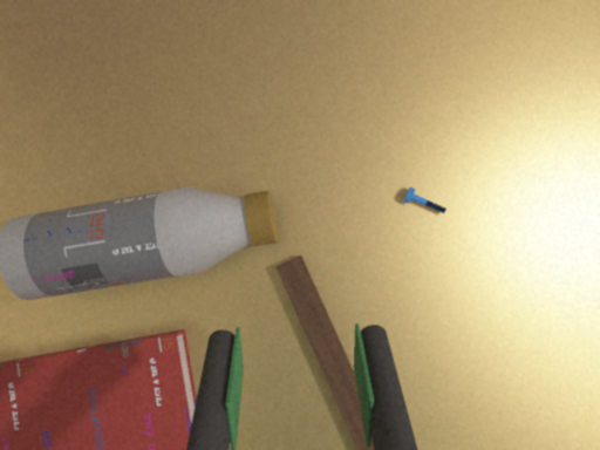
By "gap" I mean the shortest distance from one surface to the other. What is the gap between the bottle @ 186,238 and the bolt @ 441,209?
75 mm
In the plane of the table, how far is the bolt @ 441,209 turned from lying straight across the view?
25 deg
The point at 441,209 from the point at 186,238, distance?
145 mm
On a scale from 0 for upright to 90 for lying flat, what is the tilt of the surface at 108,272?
46 deg
